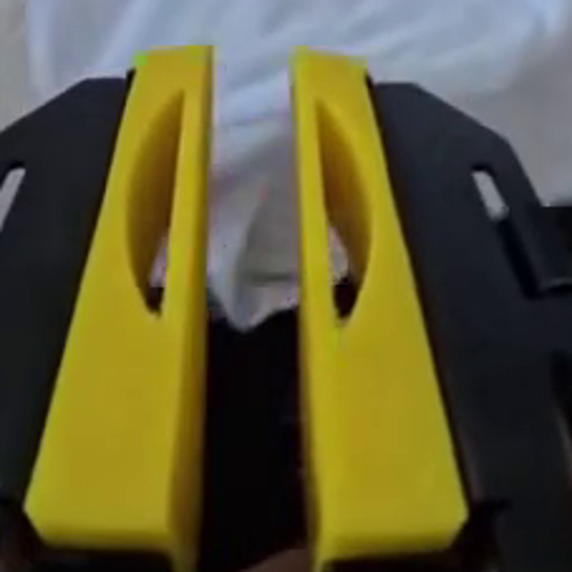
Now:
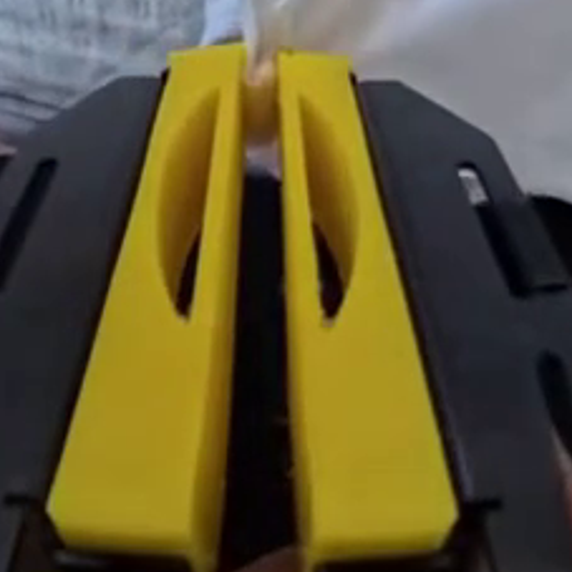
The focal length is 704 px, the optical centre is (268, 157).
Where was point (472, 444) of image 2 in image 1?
on the gripper
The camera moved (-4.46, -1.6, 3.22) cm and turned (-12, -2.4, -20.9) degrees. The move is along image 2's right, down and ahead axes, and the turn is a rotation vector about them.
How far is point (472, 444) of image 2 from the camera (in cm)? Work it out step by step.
In image 1: it moves with the camera, so can't triangulate
Depth: about 6.6 cm
